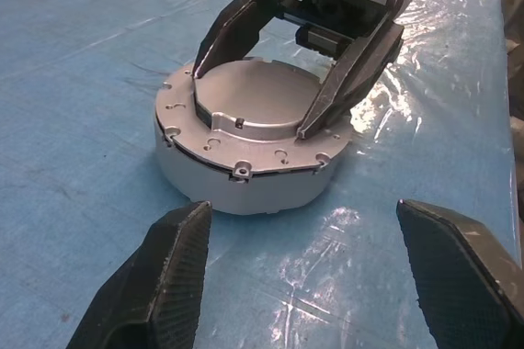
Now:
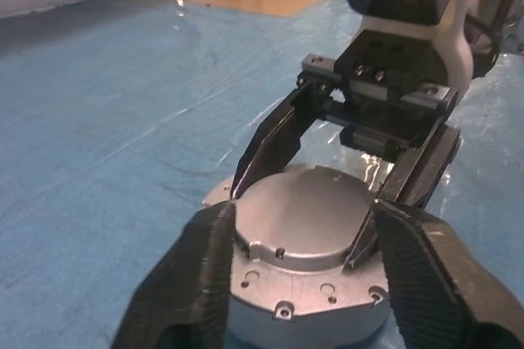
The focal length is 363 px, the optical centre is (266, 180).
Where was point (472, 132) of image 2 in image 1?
[429, 59]
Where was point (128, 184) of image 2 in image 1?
[92, 77]
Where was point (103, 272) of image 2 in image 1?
[64, 144]
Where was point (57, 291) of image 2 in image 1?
[20, 156]
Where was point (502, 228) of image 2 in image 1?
[434, 136]
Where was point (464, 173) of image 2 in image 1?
[413, 91]
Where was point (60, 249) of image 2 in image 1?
[24, 124]
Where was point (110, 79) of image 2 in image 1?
out of view
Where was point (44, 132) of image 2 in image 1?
[10, 27]
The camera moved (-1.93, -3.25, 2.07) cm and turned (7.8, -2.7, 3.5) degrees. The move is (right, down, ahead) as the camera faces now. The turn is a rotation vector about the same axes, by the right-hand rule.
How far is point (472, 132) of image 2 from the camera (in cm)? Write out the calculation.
Match in image 1: (429, 59)
Lens distortion: small
Corrected for the turn = (429, 59) rotated by (-7.8, 2.7, -3.5) degrees = (437, 100)
Disparity in x = 437 - 472 = -35 px
Pixels from centre = 437 - 266 = 171 px
Depth = (focal length · move right - pixels from centre · move ahead) / disparity = (363 · (-1.93) - 171 · 2.07) / (-35) = (-700.59 - 353.97) / (-35) = -1054.56 / (-35) = 30.1 cm
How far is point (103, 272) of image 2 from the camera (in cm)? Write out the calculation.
Match in image 1: (64, 144)
Lens distortion: small
Corrected for the turn = (64, 144) rotated by (-7.8, 2.7, -3.5) degrees = (86, 205)
Disparity in y = 205 - 272 = -67 px
Pixels from centre = 205 - 180 = 25 px
Depth = (focal length · move down - pixels from centre · move ahead) / disparity = (363 · (-3.25) - 25 · 2.07) / (-67) = (-1179.75 - 51.75) / (-67) = -1231.5 / (-67) = 18.4 cm
